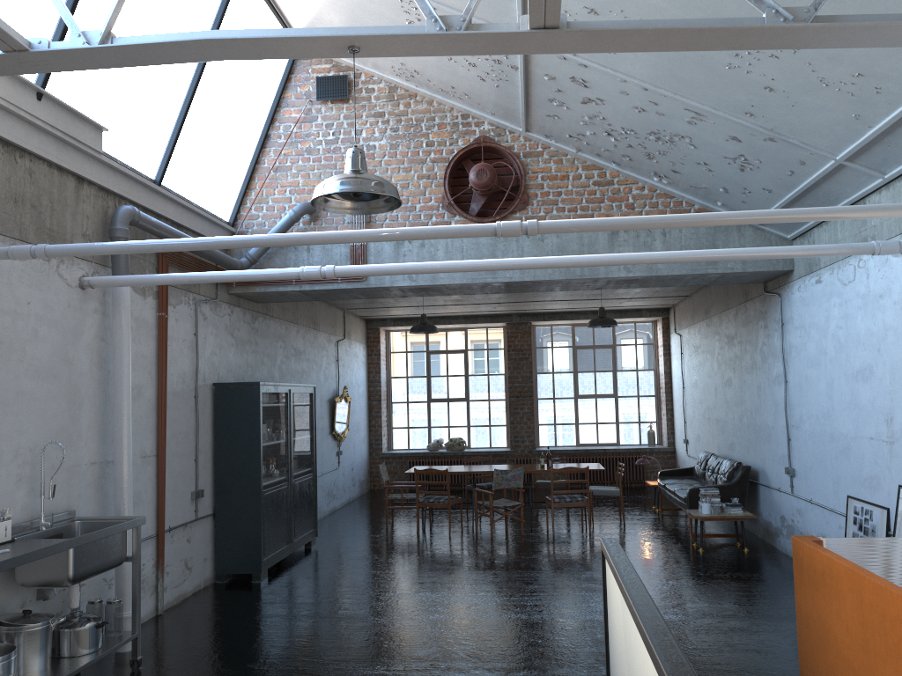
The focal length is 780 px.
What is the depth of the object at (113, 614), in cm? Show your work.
Edges: (113, 598), (113, 635)
Real span ≈ 28.8 cm
Span in the image = 635 - 598 = 37 px
Distance from the camera = focal length * real span / span in the image = 780 * 28.8 / 37 = 607.1 cm
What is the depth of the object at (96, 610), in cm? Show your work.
Edges: (100, 597), (100, 618)
Real span ≈ 16.6 cm
Span in the image = 618 - 597 = 21 px
Distance from the camera = focal length * real span / span in the image = 780 * 16.6 / 21 = 616.6 cm
